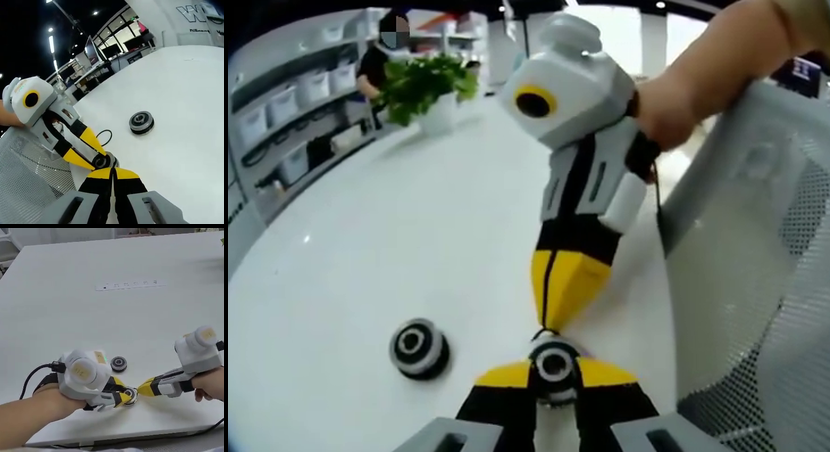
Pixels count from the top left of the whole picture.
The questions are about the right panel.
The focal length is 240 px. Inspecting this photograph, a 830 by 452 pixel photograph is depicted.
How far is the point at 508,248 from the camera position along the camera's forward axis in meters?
0.22

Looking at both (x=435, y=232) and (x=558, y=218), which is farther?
(x=435, y=232)

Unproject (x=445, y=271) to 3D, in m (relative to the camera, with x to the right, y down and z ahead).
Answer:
(-0.077, 0.040, 0.210)

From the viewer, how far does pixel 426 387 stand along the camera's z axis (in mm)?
123

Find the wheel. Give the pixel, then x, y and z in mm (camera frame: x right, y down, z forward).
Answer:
(554, 363), at (13, 76, 119)

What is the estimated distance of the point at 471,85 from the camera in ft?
2.15

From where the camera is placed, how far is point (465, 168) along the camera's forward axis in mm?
409

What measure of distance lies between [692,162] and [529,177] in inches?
8.58

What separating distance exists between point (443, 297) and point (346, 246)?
8.39 inches

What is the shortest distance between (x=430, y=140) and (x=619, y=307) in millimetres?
703

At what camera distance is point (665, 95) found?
0.478 ft

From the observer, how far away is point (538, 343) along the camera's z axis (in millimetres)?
127

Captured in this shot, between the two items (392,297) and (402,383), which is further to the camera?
(392,297)

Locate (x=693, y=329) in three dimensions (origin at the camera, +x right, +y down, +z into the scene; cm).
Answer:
(13.0, 8.0, 14.5)

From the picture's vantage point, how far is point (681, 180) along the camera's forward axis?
21.8cm

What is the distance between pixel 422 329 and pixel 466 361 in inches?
1.44

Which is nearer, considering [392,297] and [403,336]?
[403,336]

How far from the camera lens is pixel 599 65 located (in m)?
0.12
